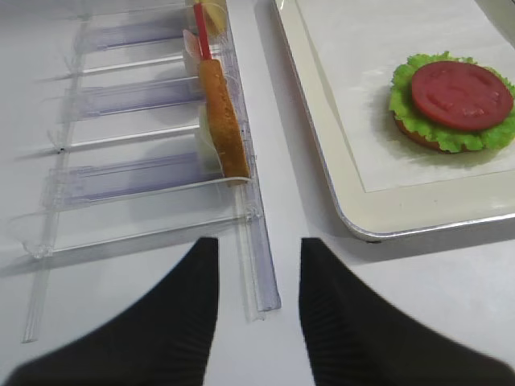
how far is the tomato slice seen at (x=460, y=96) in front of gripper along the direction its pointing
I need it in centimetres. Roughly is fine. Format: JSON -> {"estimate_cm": 24}
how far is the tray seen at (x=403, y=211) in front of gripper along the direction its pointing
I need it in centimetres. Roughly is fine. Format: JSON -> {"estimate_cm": 18}
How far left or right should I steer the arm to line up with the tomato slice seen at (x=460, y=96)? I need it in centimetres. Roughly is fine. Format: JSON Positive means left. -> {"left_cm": -18}
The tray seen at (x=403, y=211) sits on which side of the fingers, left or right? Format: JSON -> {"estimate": "right"}
